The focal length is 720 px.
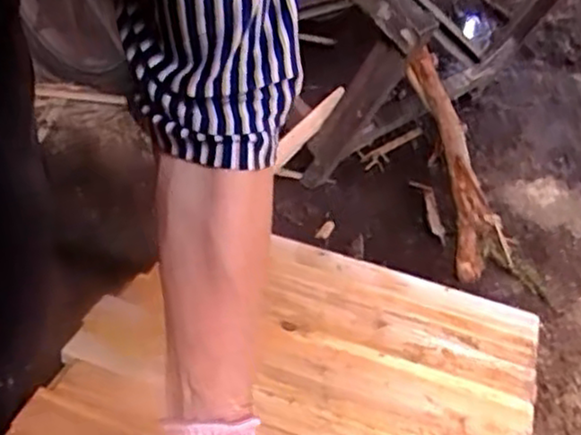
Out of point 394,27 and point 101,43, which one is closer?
point 394,27

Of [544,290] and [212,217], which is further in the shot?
[544,290]

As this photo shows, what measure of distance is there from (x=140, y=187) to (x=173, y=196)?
985 millimetres

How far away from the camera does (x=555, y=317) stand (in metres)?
1.19

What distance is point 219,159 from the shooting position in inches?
15.37

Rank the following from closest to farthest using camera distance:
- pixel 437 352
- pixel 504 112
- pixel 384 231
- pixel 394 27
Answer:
1. pixel 437 352
2. pixel 394 27
3. pixel 384 231
4. pixel 504 112

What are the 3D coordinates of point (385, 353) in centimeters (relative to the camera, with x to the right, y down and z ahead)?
(11.3, 16.1, 84.9)

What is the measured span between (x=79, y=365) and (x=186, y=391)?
1.302 ft

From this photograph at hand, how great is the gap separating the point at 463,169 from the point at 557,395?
0.48 m

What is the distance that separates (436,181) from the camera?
1.56 metres

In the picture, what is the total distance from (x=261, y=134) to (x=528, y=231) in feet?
3.76

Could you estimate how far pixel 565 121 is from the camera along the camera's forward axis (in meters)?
1.84

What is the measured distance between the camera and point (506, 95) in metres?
1.98

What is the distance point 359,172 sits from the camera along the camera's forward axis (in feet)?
5.08

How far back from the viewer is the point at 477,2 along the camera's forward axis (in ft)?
8.70

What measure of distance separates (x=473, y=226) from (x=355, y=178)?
322 mm

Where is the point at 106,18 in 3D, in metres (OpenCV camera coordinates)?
(-0.421, -0.456, 1.628)

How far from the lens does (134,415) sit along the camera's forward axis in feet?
2.40

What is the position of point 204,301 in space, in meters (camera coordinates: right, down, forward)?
(-0.049, 0.048, 0.409)

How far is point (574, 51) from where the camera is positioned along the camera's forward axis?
2.30 metres

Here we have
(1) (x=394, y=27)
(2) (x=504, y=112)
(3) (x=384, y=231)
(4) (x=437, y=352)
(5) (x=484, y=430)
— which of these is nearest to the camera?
(5) (x=484, y=430)

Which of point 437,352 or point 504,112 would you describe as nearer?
point 437,352

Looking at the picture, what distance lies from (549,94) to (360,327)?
1.33 m
